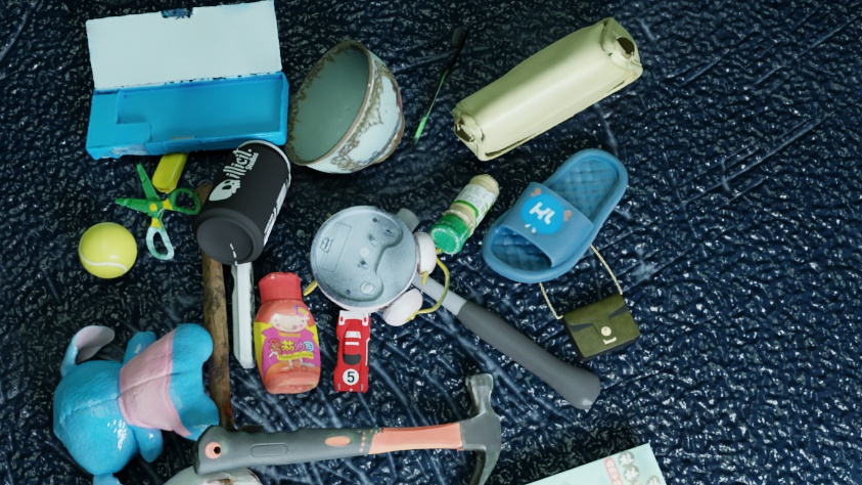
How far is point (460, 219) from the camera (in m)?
1.067
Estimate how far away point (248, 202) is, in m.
1.029
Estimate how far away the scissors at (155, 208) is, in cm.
112.2
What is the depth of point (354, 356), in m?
1.052
